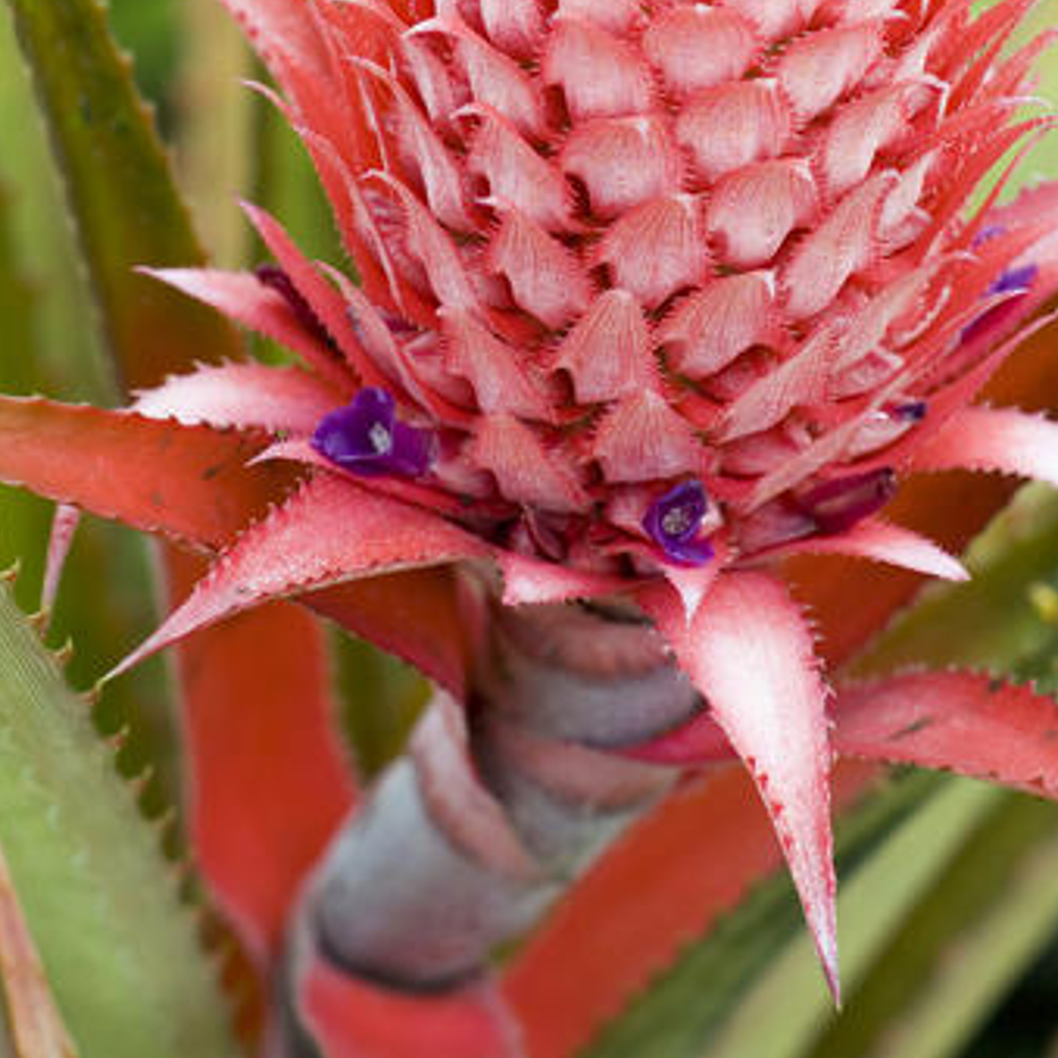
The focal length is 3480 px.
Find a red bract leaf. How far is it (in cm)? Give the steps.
Pixel: (766, 719)
Opposite edges: (719, 575), (834, 990)
Apparent span = √((834 − 719)² + (990 − 575)²) = 431 px
Physical span ≈ 4.1 cm
Distance = focal length × physical span / apparent span = 3480 × 4.1 / 431 = 33.1 cm
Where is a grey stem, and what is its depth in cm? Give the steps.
Pixel: (500, 797)
Opposite edges: (351, 969), (647, 625)
Apparent span = √((647 − 351)² + (969 − 625)²) = 454 px
Physical span ≈ 5.0 cm
Distance = focal length × physical span / apparent span = 3480 × 5.0 / 454 = 38.3 cm
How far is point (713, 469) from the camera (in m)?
0.347
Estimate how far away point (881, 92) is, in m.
0.336
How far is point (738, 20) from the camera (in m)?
0.331
